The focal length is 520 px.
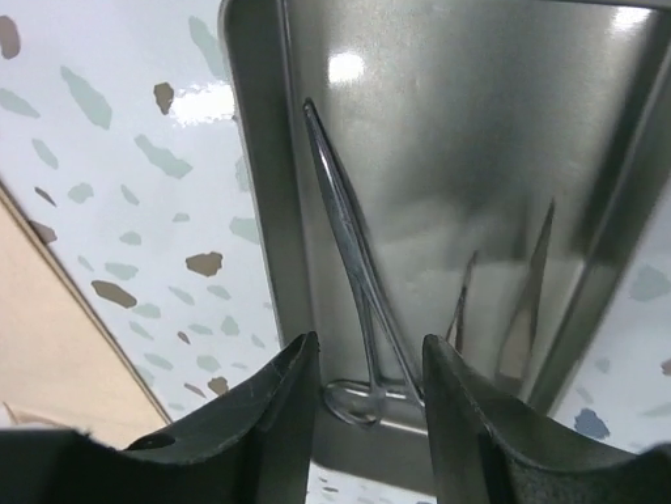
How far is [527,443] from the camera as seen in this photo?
6.9cm

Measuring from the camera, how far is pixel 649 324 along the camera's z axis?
0.150 meters

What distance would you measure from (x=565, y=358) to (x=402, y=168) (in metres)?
0.084

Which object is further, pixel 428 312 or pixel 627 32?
pixel 428 312

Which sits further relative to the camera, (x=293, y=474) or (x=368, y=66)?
(x=368, y=66)

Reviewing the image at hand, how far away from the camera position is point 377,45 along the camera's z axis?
12.2cm

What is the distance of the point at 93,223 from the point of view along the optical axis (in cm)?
20.4

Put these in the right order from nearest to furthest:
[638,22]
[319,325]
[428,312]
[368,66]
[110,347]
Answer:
[638,22] → [368,66] → [428,312] → [319,325] → [110,347]

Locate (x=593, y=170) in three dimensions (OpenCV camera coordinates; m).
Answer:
(0.064, -0.020, 0.124)

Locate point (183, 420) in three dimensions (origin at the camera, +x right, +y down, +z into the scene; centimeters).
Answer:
(-2.6, 2.9, 8.7)

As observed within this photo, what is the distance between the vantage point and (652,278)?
13.9cm

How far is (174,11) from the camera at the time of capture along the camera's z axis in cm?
13.4

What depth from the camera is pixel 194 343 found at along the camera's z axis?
0.243 m

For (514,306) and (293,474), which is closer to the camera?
(293,474)

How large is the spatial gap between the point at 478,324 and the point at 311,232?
6.4cm

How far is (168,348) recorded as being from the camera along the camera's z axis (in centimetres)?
25.3

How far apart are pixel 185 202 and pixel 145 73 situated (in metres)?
0.044

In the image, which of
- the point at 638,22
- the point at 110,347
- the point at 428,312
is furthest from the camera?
the point at 110,347

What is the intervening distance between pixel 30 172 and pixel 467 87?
15.9 cm

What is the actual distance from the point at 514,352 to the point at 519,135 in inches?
3.34

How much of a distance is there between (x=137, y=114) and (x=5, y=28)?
0.040 meters

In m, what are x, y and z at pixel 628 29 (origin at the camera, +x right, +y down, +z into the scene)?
(0.060, -0.045, 0.102)

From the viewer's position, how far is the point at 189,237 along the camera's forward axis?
0.191 m
